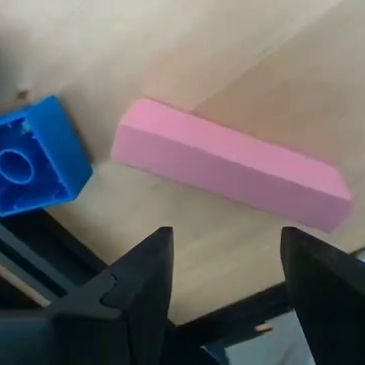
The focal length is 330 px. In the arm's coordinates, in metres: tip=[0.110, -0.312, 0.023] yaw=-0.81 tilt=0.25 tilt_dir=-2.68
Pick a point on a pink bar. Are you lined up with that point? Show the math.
Pink bar: at (229, 174)
Where the gripper would land: (224, 197)
Gap right in the picture ≈ 0.000 m
Gap up in the picture ≈ 0.022 m
Picture right, in the arm's axes = (cos(yaw), sin(yaw)) = (cos(-0.81), sin(-0.81)) = (0.689, -0.724)
Picture up, in the arm's axes = (-sin(yaw), cos(yaw)) = (0.724, 0.689)
Move = gap right * picture right + gap up * picture up = 0.000 * (0.689, -0.724) + 0.022 * (0.724, 0.689) = (0.016, 0.015) m
Target = tip + move = (0.110, -0.312) + (0.016, 0.015) = (0.126, -0.297) m
Length of the move = sqrt(0.016^2 + 0.015^2) = 0.022 m
Lined up (within 0.02 m)? 0.022 >= 0.02, so no
